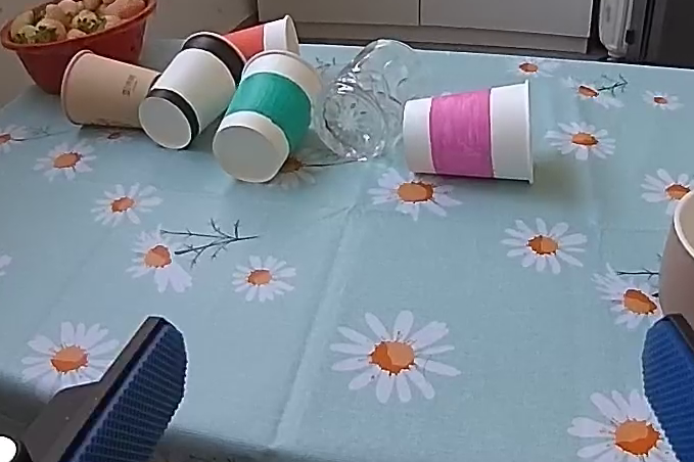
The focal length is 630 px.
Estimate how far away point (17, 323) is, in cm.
32.9
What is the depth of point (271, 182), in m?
0.47
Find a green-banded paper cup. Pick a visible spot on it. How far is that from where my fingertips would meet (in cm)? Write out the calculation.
Where the fingertips would meet: pixel (413, 332), depth ≈ 12.9 cm
Green-banded paper cup: pixel (266, 123), depth ≈ 44.5 cm
Forward = object depth − fingertip depth = 44.5 − 12.9 = 31.6 cm
Right of the fingertips ≈ -10.4 cm
Down from the fingertips ≈ -6.3 cm
Distance = √(forward² + right² + down²) = √(31.6² + (-10.4)² + (-6.3)²) = 33.9 cm
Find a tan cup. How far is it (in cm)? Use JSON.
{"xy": [101, 91], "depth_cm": 51.0}
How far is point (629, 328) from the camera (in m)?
0.34
